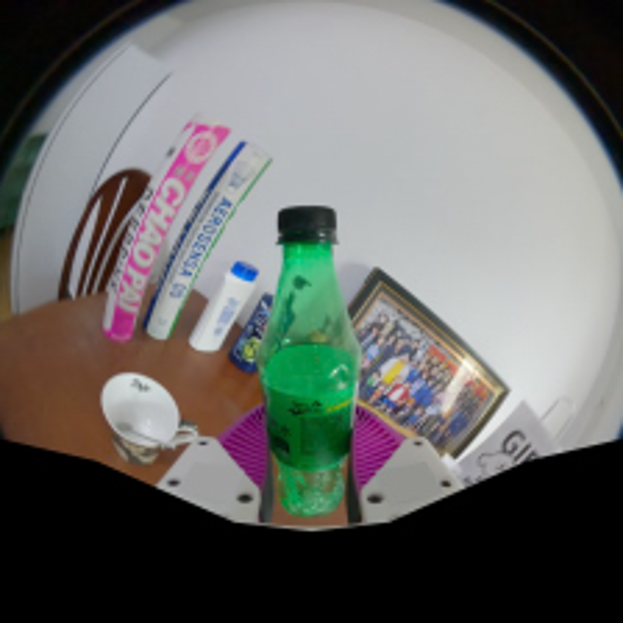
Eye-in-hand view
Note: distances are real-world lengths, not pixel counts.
Prompt: From the spot at (168, 326), how far is the spot at (324, 182)?
Response: ~513 millimetres.

Prompt: Looking at this photo, is the spot at (421, 129) or the spot at (168, 326) farther from where the picture was taken?
Response: The spot at (421, 129).

Prompt: Can you see whether the spot at (449, 460) or the spot at (276, 126) is farther from the camera?
Response: The spot at (276, 126).

Prompt: Tell me if the spot at (257, 382) is farther away than the spot at (451, 290). (yes/no)
Response: No.

Prompt: what's the real distance the spot at (449, 460) to the spot at (451, 290)
Response: ~456 millimetres.

Prompt: Estimate depth: the spot at (324, 182).
Response: ~582 millimetres.

